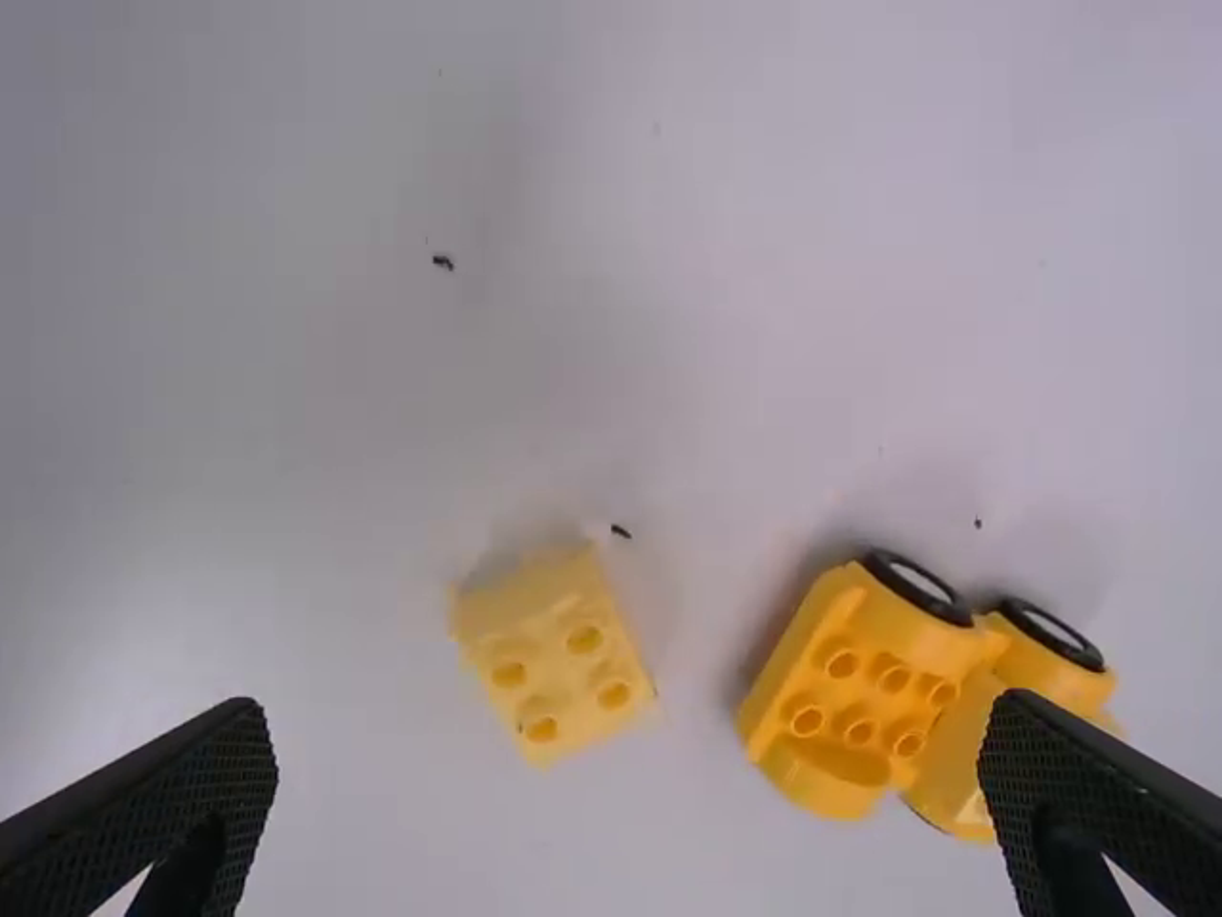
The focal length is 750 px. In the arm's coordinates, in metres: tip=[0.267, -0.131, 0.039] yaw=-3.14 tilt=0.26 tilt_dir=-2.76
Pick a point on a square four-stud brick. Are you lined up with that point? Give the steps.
Square four-stud brick: pixel (558, 656)
Spot straight below the gripper: (548, 511)
Error right in the picture ≈ -0.002 m
Error up in the picture ≈ -0.021 m
Picture right, in the arm's axes = (cos(yaw), sin(yaw)) = (cos(-3.14), sin(-3.14)) = (-1.000, -0.002)
Picture up, in the arm's axes = (-sin(yaw), cos(yaw)) = (0.002, -1.000)
Move = error right * picture right + error up * picture up = -0.002 * (-1.000, -0.002) + (-0.021) * (0.002, -1.000) = (0.002, 0.021) m
Target = tip + move = (0.267, -0.131) + (0.002, 0.021) = (0.269, -0.110) m
Distance to move = sqrt(0.002^2 + 0.021^2) = 0.021 m
Lined up (within 0.02 m)? 0.021 >= 0.02, so no
